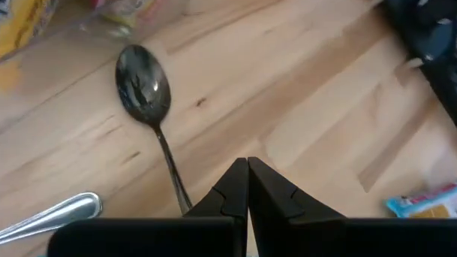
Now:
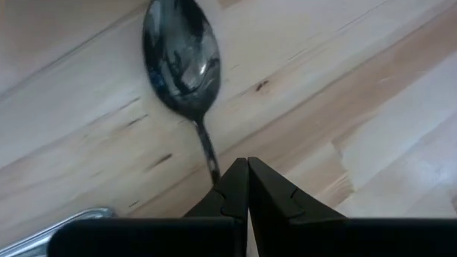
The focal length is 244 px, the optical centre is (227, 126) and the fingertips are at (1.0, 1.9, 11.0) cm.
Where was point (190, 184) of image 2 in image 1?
[154, 172]
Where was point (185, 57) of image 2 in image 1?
[143, 80]
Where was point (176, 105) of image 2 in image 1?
[140, 117]
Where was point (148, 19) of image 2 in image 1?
[119, 63]
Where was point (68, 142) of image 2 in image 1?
[64, 148]
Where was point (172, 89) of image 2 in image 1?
[135, 101]
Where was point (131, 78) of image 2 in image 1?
[108, 102]
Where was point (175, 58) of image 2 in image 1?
[136, 79]
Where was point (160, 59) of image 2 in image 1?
[127, 81]
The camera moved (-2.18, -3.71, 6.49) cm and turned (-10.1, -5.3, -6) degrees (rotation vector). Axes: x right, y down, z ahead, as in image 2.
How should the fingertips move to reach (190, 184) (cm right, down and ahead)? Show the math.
Same point in image 1: (154, 172)
Lens distortion: small
With the camera's turn undone = (154, 172) rotated by (10.1, 5.3, 6) degrees = (177, 122)
Parallax in y = 122 - 184 = -62 px
Pixels from centre = 122 - 126 = -4 px
Depth = (focal length · move down - pixels from centre · move ahead) / parallax = (244 · (-3.71) - (-4) · 6.49) / (-62) = (-905.24 - (-25.96)) / (-62) = -879.28 / (-62) = 14.2 cm
Right of the camera = (x - centre x) · depth / focal length = (190 - 227) · 14.2 / 244 = -2.2 cm
Down from the camera = (y - centre y) · depth / focal length = (184 - 126) · 14.2 / 244 = 3.4 cm
From the fingertips = (right, down, depth) - fingertips = (-2.2, 3.4, 14.2) - (1.0, 1.9, 11.0) = (-3.2, 1.5, 3.2) cm
Is that point where the fingertips would close? no
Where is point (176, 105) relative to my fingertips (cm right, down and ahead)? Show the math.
Same point in image 1: (140, 117)
Lens distortion: small
With the camera's turn undone = (140, 117) rotated by (10.1, 5.3, 6) degrees = (167, 66)
Parallax in y = 66 - 105 = -39 px
Pixels from centre = 66 - 126 = -60 px
Depth = (focal length · move down - pixels from centre · move ahead) / parallax = (244 · (-3.71) - (-60) · 6.49) / (-39) = (-905.24 - (-389.4)) / (-39) = -515.84 / (-39) = 13.2 cm
Right of the camera = (x - centre x) · depth / focal length = (176 - 227) · 13.2 / 244 = -2.8 cm
Down from the camera = (y - centre y) · depth / focal length = (105 - 126) · 13.2 / 244 = -1.1 cm
From the fingertips = (right, down, depth) - fingertips = (-2.8, -1.1, 13.2) - (1.0, 1.9, 11.0) = (-3.8, -3.0, 2.2) cm
Is that point where the fingertips would close? no
